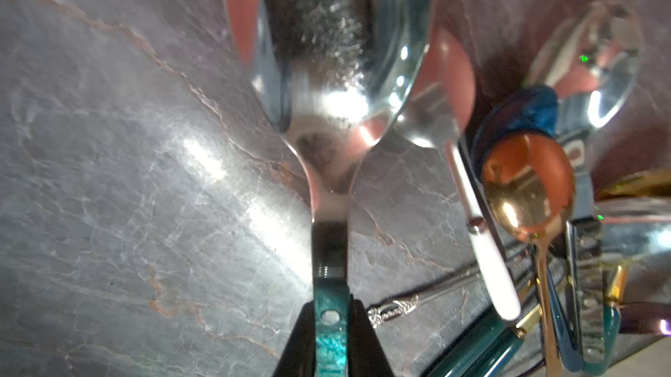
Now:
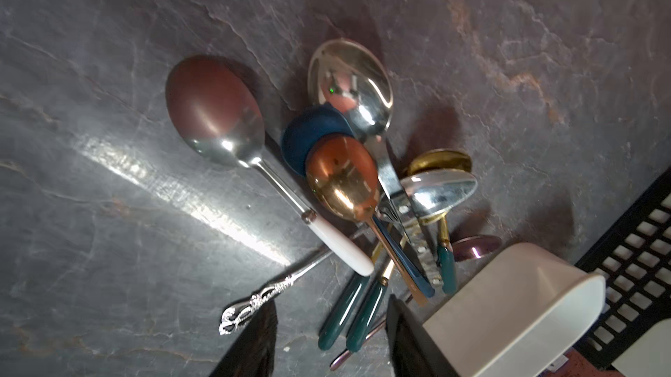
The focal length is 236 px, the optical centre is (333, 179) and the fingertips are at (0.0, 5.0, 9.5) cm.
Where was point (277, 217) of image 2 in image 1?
[425, 221]
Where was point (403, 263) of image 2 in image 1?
[552, 315]
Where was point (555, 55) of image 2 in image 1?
out of view
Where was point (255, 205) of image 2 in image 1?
[409, 201]
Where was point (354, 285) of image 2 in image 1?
[484, 329]
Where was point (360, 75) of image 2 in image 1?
[626, 54]
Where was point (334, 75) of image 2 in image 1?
[603, 40]
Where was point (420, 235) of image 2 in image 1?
[596, 283]
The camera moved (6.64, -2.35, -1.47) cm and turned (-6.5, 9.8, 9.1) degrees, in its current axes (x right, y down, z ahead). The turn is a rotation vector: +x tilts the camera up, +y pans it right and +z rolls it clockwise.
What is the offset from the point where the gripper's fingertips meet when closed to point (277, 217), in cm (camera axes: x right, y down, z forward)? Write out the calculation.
Match in image 1: (425, 221)
Lens distortion: small
Without the rotation = (425, 221) rotated by (6.5, -9.8, -9.1) degrees = (383, 181)
Shift in x = 383 − 277 = 106 px
Pixels from centre = 383 − 333 = 50 px
Depth = (focal length × move right − pixels from centre × move ahead) ÷ shift = (236 × 6.64 − 50 × (-1.47)) ÷ 106 = (1567.04 − (-73.5)) ÷ 106 = 1640.54 ÷ 106 = 15.5 cm
Right of the camera = (x − centre x) × depth ÷ focal length = (277 − 333) × 15.5 ÷ 236 = -3.7 cm
Down from the camera = (y − centre y) × depth ÷ focal length = (217 − 179) × 15.5 ÷ 236 = 2.5 cm
From the fingertips = (right, down, depth) − fingertips = (-3.7, 2.5, 15.5) − (0.0, 5.0, 9.5) = (-3.7, -2.5, 6.0) cm
If I closed now, would that point be between the fingertips? no
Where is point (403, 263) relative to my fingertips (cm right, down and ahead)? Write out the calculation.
Match in image 1: (552, 315)
Lens distortion: small
Without the rotation = (552, 315) rotated by (6.5, -9.8, -9.1) degrees = (492, 240)
Shift in x = 492 − 403 = 89 px
Pixels from centre = 492 − 333 = 159 px
Depth = (focal length × move right − pixels from centre × move ahead) ÷ shift = (236 × 6.64 − 159 × (-1.47)) ÷ 89 = (1567.04 − (-233.73)) ÷ 89 = 1800.77 ÷ 89 = 20.2 cm
Right of the camera ≈ 6.0 cm
Down from the camera ≈ 6.7 cm
From the fingertips = (right, down, depth) − fingertips = (6.0, 6.7, 20.2) − (0.0, 5.0, 9.5) = (6.0, 1.7, 10.7) cm
If I closed now, would that point be between the fingertips? no
